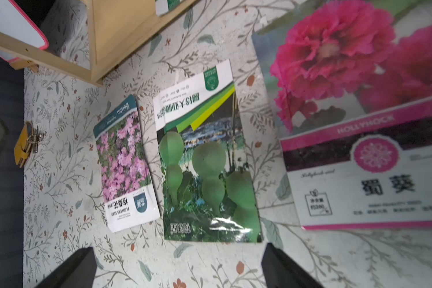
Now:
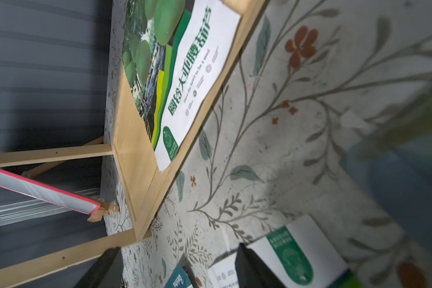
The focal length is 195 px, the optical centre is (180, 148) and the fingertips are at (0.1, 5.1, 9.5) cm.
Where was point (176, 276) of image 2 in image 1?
[123, 105]
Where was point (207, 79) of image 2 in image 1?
out of view
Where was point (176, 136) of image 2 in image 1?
out of view
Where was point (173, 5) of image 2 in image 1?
out of view
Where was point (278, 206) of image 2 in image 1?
[216, 56]
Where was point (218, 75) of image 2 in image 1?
out of view
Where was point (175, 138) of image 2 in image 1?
out of view
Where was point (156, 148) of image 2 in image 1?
[158, 0]
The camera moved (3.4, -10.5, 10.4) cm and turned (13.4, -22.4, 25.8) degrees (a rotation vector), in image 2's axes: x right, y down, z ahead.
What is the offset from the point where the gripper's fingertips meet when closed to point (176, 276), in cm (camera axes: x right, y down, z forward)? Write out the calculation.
Match in image 1: (123, 105)
Lens distortion: small, but non-square pixels can throw off triangulation
Estimated depth ≈ 21.7 cm
Right of the camera ≈ -0.5 cm
Down from the camera ≈ 13.4 cm
From the fingertips = (right, down, depth) - fingertips = (-0.5, 13.4, 21.7) - (0.1, 5.1, 9.5) = (-0.6, 8.3, 12.2) cm
Between the fingers? no
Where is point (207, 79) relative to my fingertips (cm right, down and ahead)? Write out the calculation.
Match in image 1: out of view, so can't triangulate
Estimated depth ≈ 11.7 cm
Right of the camera ≈ 1.6 cm
Down from the camera ≈ -3.8 cm
From the fingertips = (right, down, depth) - fingertips = (1.6, -3.8, 11.7) - (0.1, 5.1, 9.5) = (1.5, -8.9, 2.2) cm
Between the fingers? no
